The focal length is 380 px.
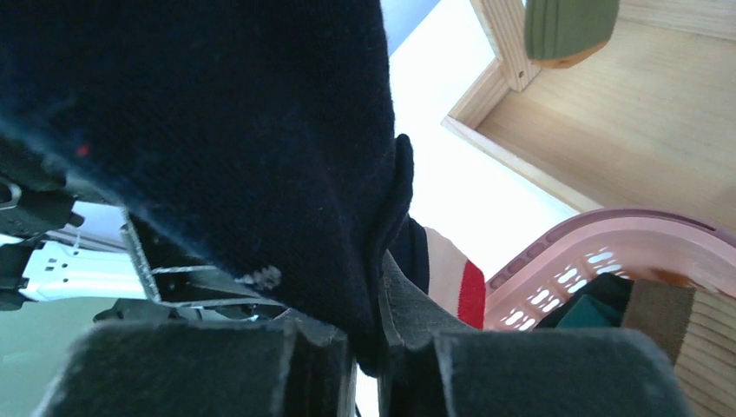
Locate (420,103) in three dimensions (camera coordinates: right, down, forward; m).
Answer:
(0.078, -0.165, 0.590)

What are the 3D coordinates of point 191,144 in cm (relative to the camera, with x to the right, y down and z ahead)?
(-2.6, -0.9, 5.4)

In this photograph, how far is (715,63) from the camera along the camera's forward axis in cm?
35.6

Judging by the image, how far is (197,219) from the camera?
0.057m

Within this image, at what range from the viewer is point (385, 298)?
9.1 cm

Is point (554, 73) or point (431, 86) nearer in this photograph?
point (554, 73)

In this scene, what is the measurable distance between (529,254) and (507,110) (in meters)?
0.303

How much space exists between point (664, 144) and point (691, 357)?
23.8cm

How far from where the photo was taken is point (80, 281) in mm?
437

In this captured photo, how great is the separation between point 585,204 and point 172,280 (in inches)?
13.15

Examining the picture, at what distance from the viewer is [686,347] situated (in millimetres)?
202

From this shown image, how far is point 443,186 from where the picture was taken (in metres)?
0.501

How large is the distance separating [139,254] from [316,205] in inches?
6.21

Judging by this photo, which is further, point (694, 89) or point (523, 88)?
point (523, 88)

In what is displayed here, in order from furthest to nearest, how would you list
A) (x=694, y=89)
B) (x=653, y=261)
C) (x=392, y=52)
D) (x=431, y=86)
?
(x=392, y=52)
(x=431, y=86)
(x=694, y=89)
(x=653, y=261)

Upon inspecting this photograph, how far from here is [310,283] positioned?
0.237ft

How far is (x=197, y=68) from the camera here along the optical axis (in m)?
0.052

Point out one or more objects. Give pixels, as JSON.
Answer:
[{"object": "navy sock", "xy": [217, 114]}]
